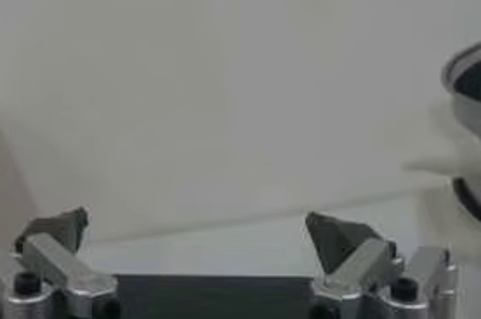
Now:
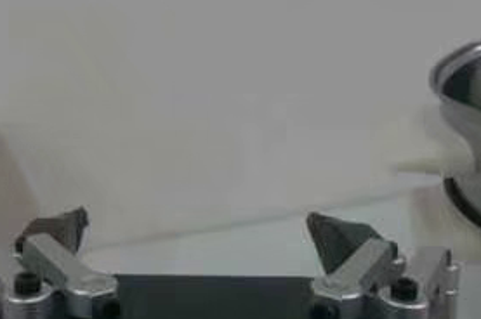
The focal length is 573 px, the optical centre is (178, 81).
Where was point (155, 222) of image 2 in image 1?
[151, 218]
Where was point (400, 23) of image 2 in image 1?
[406, 21]
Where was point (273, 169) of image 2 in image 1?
[273, 166]
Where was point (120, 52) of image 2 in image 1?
[121, 44]
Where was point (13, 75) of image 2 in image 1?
[10, 64]
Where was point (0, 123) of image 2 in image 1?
out of view
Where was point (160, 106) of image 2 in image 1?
[160, 100]
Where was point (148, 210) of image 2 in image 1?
[145, 205]
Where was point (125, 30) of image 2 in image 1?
[126, 21]
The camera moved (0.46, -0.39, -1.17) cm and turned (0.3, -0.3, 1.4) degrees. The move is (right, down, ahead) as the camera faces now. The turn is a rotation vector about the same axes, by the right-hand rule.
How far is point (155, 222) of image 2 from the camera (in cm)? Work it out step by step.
Match in image 1: (151, 218)
Lens distortion: small
With the camera's turn undone = (151, 218) rotated by (-0.3, 0.3, -1.4) degrees = (157, 222)
Parallax in x = 157 − 155 = 2 px, too small to triangulate
Depth ≈ 75.7 cm
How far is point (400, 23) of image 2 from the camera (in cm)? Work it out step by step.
Match in image 1: (406, 21)
Lens distortion: small
With the camera's turn undone = (406, 21) rotated by (-0.3, 0.3, -1.4) degrees = (408, 18)
Parallax in x = 408 − 400 = 8 px, too small to triangulate
Depth ≈ 66.4 cm
